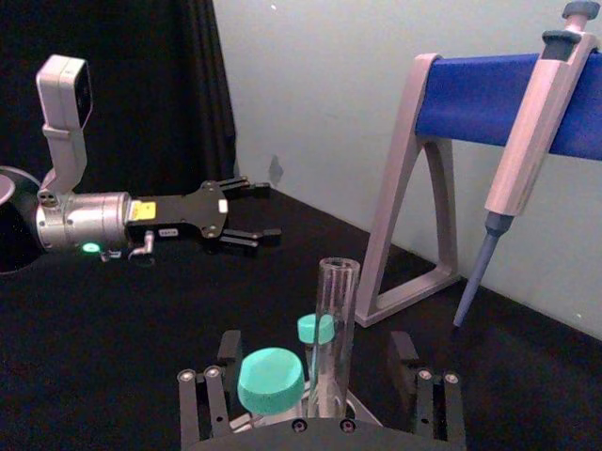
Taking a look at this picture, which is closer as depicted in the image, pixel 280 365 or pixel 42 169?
pixel 280 365

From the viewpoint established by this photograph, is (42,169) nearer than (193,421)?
No

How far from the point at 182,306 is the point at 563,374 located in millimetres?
400

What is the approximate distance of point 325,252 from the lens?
0.57 m

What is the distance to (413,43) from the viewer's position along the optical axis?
0.47 metres

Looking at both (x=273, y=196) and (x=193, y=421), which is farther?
(x=273, y=196)

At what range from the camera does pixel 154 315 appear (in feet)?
1.42

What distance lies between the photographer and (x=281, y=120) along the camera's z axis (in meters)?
0.78

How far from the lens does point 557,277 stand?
394mm

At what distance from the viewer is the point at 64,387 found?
0.34 m

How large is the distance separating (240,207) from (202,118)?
297 mm

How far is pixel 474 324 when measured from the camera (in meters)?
0.40

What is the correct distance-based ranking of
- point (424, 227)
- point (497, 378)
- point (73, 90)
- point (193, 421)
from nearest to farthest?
point (193, 421) → point (73, 90) → point (497, 378) → point (424, 227)

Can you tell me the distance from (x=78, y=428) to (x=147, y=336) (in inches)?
4.43

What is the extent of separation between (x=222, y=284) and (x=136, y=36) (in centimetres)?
67.1

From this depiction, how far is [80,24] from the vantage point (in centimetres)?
77.3

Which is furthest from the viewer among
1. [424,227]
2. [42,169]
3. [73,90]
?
[42,169]

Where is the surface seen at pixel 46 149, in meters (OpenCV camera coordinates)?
(-0.548, -0.165, 0.798)

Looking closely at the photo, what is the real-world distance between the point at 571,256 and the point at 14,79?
0.99m

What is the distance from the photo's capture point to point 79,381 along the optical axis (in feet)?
1.13

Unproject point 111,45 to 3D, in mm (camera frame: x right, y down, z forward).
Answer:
(-415, -400, 812)

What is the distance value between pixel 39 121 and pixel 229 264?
579 millimetres

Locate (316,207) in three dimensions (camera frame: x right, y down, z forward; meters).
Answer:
(0.036, -0.038, 0.750)
